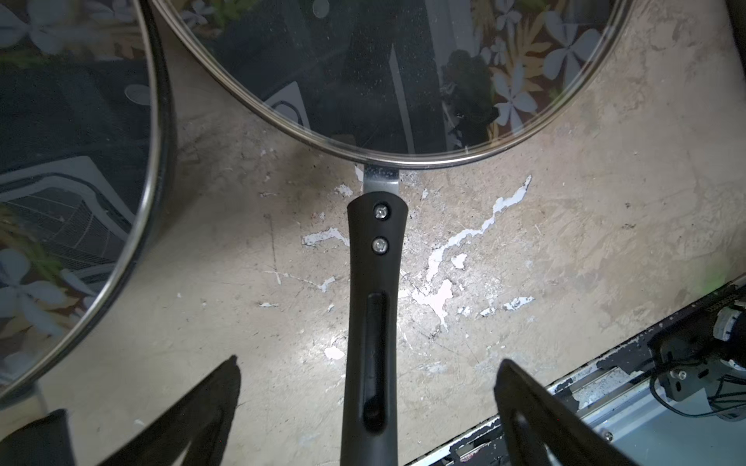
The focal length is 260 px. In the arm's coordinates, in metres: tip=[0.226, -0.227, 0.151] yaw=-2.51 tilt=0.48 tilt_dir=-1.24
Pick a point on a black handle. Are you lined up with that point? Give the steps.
Black handle: pixel (373, 302)
Spot straight below the gripper: (358, 331)
Error right in the picture ≈ 0.009 m
Error up in the picture ≈ 0.014 m
Picture right, in the arm's axes = (cos(yaw), sin(yaw)) = (cos(-2.51), sin(-2.51)) = (-0.807, -0.590)
Picture up, in the arm's axes = (-sin(yaw), cos(yaw)) = (0.590, -0.807)
Move = error right · picture right + error up · picture up = 0.009 · (-0.807, -0.590) + 0.014 · (0.590, -0.807) = (0.001, -0.017) m
Goal = tip + move = (0.226, -0.227) + (0.001, -0.017) = (0.227, -0.244) m
Distance to move = √(0.001² + (-0.017)²) = 0.017 m
Lined up (within 0.02 m)? 0.017 < 0.02, so yes
